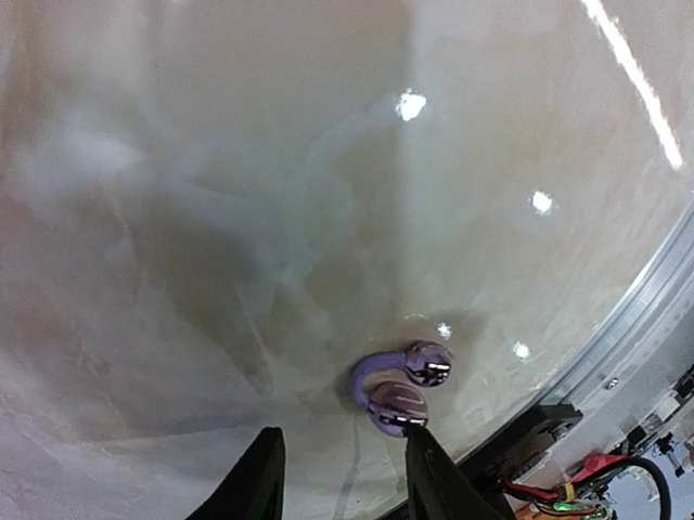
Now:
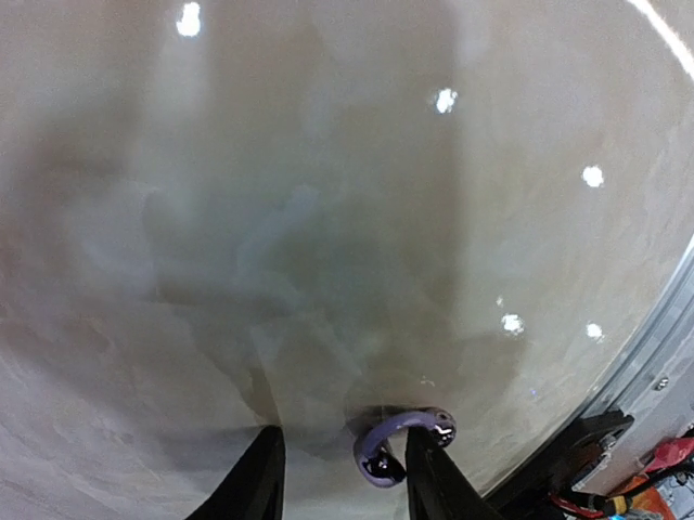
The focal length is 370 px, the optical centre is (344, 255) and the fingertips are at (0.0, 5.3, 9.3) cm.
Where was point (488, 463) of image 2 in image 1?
[451, 438]
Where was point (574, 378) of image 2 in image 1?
[546, 357]
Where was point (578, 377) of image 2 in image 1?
[550, 356]
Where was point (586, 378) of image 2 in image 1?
[555, 359]
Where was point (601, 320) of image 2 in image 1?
[581, 300]
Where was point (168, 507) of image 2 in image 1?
[124, 462]
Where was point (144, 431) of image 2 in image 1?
[127, 360]
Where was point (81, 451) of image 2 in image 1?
[40, 382]
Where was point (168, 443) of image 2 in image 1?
[150, 379]
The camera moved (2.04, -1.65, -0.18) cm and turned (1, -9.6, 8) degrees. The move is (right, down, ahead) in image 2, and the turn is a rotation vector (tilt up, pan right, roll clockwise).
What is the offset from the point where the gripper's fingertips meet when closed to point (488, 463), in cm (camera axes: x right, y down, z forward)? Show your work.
In image 1: (451, 438)
Lens distortion: too large to triangulate
Depth by eye ≈ 13.9 cm
Right of the camera ≈ 6.5 cm
Down from the camera ≈ 9.3 cm
From the fingertips = (right, down, depth) - fingertips = (6.5, 9.3, 13.9) - (0.0, 5.3, 9.3) = (6.5, 4.0, 4.6) cm
Between the fingers? no
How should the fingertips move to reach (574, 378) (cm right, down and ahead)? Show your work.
In image 1: (546, 357)
Lens distortion: too large to triangulate
Depth by eye ≈ 11.6 cm
Right of the camera ≈ 8.7 cm
Down from the camera ≈ 4.7 cm
From the fingertips = (right, down, depth) - fingertips = (8.7, 4.7, 11.6) - (0.0, 5.3, 9.3) = (8.7, -0.6, 2.3) cm
Between the fingers? no
